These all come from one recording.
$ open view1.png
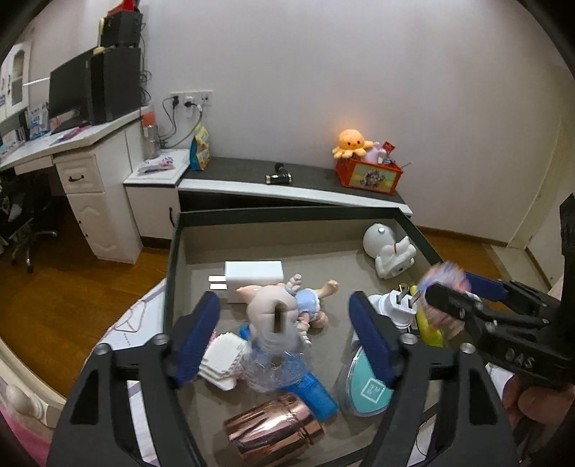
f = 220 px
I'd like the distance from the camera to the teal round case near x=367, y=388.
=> It's about 123 mm away.
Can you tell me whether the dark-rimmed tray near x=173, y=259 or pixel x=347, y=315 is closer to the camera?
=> Should be the dark-rimmed tray near x=173, y=259.
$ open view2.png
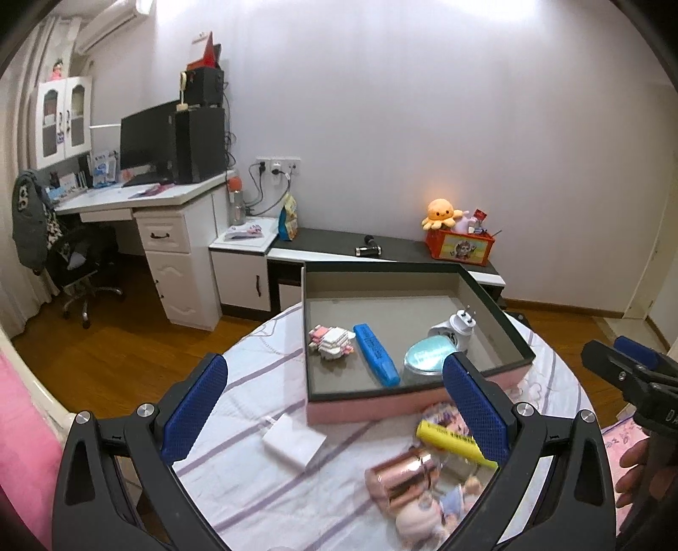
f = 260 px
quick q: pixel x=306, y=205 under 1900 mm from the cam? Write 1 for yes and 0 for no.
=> 1
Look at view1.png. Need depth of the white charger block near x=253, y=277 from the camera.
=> Looks like 180 mm.
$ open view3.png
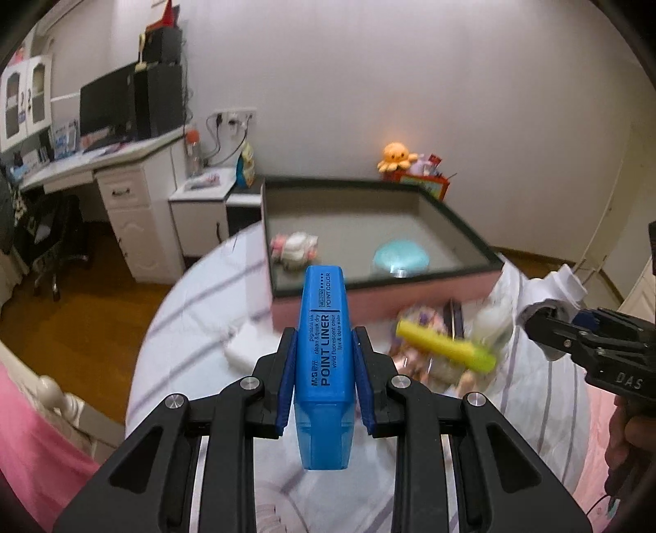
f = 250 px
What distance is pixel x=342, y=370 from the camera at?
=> The depth is 91 mm.
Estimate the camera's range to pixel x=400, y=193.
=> About 429 mm.
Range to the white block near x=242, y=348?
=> Looks like 193 mm.
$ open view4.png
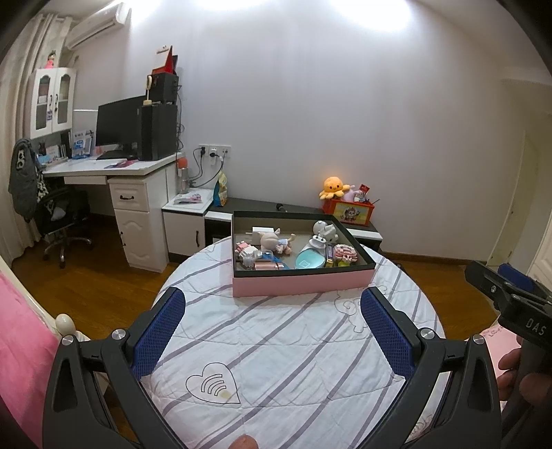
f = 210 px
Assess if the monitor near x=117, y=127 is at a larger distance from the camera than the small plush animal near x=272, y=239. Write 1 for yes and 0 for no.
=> 1
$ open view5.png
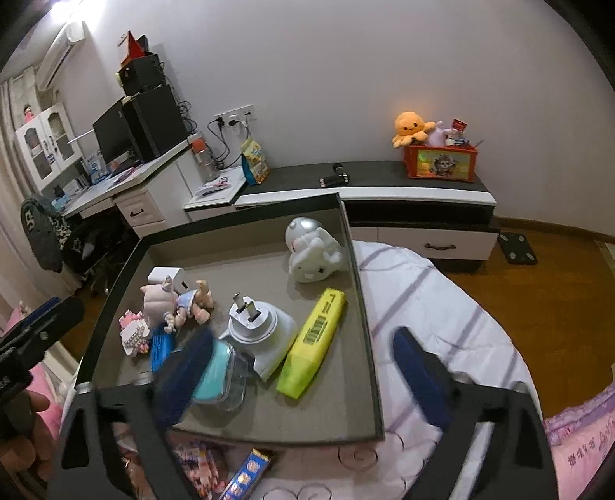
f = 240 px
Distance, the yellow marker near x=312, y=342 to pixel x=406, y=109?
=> Straight line: 1176 mm.
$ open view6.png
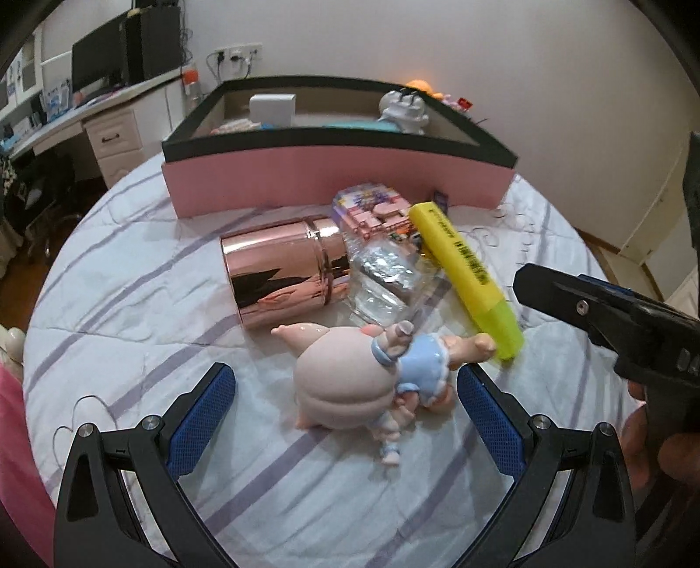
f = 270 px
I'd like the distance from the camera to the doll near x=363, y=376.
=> Depth: 88 mm.
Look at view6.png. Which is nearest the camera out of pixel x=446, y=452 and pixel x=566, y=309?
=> The closer one is pixel x=566, y=309.
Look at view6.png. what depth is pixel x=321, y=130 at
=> Approximately 147 mm.
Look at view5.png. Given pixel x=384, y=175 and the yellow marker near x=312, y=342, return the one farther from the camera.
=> Looks like pixel x=384, y=175.
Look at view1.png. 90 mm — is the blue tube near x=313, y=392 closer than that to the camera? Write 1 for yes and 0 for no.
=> 0
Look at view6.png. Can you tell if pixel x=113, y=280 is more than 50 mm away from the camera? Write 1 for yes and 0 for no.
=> 1
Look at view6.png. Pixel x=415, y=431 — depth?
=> Roughly 105 mm.
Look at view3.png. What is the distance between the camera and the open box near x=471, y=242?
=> Close to 314 mm.
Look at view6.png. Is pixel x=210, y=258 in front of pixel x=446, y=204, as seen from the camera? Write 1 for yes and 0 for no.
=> 1
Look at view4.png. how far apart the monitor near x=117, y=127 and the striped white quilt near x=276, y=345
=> I'd say 1782 mm.
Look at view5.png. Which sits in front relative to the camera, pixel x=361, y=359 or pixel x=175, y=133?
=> That would be pixel x=361, y=359.
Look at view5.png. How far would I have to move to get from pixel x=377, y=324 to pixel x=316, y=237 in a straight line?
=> 94 mm
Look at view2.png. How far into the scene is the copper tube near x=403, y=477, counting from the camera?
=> Roughly 160 mm.
